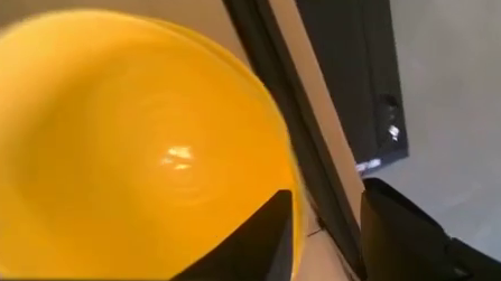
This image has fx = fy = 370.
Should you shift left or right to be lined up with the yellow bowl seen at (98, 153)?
Left.
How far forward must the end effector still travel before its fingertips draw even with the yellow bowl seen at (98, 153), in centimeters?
5.0 cm.
